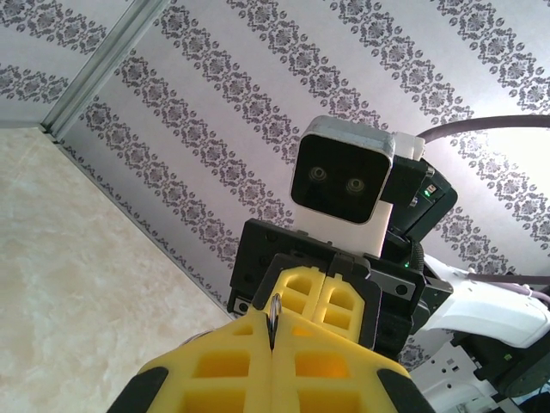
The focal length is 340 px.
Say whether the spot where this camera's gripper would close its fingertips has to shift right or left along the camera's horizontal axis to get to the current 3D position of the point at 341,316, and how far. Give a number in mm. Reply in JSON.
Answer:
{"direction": "right", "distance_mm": 30}

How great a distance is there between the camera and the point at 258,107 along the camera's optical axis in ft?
2.31

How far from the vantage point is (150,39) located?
2.286ft

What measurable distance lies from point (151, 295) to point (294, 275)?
50.0cm

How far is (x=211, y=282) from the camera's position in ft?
2.66

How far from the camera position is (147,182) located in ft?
2.53

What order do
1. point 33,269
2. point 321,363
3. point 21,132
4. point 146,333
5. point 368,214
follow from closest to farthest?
1. point 321,363
2. point 368,214
3. point 33,269
4. point 146,333
5. point 21,132

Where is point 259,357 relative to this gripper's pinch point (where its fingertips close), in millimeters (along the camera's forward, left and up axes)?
(-25, 3, 4)

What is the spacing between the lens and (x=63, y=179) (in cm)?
62.4

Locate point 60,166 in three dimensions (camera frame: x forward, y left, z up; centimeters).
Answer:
(64.6, 40.2, 8.3)

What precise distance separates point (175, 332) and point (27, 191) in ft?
1.09

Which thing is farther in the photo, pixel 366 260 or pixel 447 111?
pixel 447 111

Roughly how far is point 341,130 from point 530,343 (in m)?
0.39

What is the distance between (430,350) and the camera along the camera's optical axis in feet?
2.60

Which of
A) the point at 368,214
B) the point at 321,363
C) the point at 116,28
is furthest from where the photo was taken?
the point at 116,28

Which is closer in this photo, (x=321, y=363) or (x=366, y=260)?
(x=321, y=363)

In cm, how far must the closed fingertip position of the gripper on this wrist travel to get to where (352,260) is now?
8.6

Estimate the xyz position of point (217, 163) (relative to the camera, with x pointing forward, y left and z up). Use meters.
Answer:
(0.743, 0.113, 0.101)

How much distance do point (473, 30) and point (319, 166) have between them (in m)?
0.66

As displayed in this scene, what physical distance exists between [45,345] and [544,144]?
0.89 metres

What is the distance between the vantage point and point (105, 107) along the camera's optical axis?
743 mm

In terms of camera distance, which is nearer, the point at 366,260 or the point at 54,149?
the point at 366,260

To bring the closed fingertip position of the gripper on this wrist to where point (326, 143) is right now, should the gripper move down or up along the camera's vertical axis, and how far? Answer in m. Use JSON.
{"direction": "up", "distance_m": 0.064}

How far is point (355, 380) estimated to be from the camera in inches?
2.39

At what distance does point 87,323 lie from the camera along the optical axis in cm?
45.4

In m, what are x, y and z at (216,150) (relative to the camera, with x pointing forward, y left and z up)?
(0.736, 0.114, 0.129)
